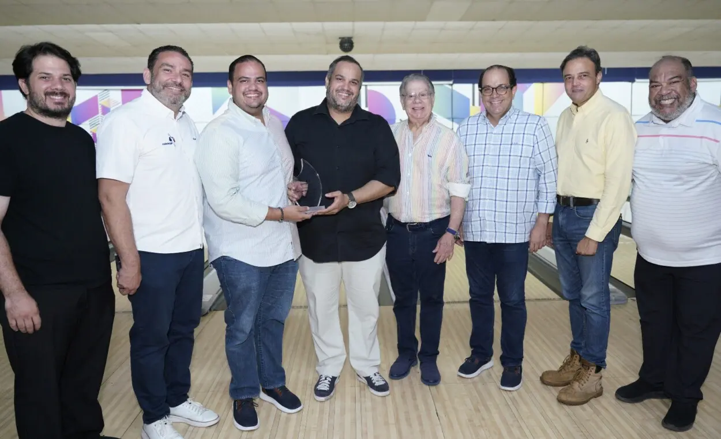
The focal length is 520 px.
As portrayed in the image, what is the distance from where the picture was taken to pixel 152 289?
189cm

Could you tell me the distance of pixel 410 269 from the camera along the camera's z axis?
247 cm

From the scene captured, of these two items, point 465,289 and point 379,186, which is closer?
point 379,186

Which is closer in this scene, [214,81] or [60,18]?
[60,18]

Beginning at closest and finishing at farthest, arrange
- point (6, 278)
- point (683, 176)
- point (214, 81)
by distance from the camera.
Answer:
point (6, 278) < point (683, 176) < point (214, 81)

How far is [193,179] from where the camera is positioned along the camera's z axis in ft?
6.42

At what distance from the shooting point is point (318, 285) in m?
2.30

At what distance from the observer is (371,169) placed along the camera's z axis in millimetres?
2227

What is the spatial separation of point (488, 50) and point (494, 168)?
5619mm

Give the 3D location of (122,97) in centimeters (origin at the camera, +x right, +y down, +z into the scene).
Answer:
(-416, -213, 902)

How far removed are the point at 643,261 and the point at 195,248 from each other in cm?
188

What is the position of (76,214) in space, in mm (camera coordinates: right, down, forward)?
(-932, -15, 1695)

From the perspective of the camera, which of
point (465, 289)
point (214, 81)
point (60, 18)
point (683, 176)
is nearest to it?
point (683, 176)

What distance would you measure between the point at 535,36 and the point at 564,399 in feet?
18.0

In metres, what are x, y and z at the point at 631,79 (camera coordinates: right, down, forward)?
(4.78, -2.47, 9.12)

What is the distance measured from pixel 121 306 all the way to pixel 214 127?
2.43 meters

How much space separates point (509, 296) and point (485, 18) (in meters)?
3.83

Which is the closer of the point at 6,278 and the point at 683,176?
the point at 6,278

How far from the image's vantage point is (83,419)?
1866 millimetres

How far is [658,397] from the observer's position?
2.28m

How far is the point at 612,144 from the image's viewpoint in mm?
2080

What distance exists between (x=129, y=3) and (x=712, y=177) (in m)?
4.59

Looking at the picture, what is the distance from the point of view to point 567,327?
3203 mm
